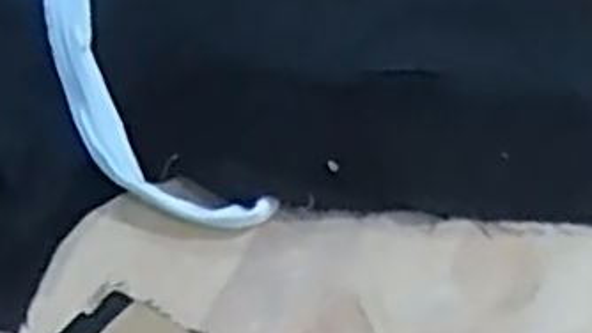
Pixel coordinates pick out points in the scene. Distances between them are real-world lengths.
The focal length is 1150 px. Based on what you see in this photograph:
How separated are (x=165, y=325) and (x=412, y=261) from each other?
0.139 m

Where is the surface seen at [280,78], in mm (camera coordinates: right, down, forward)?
(-8, -48, 629)

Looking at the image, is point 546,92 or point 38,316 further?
point 546,92

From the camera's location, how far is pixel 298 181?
63.4cm

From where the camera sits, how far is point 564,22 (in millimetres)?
675

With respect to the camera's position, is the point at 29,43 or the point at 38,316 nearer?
the point at 38,316

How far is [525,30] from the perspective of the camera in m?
0.668

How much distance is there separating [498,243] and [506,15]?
0.433 ft

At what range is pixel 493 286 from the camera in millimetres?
622

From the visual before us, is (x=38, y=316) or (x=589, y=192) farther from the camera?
(x=589, y=192)

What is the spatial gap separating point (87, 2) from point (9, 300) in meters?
0.183

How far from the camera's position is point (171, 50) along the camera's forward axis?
2.070 feet

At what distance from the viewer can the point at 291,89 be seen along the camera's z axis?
0.630m

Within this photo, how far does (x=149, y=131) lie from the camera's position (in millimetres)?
629

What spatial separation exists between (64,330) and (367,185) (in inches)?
7.20

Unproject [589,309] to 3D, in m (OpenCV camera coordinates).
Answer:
(0.151, 0.073, 0.616)

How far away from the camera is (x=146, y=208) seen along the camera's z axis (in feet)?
2.089

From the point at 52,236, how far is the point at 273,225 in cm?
12.1

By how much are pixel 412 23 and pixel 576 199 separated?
132 mm

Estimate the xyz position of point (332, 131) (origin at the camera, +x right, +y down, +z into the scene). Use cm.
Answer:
(2.0, -1.9, 63.3)

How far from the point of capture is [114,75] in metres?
0.639
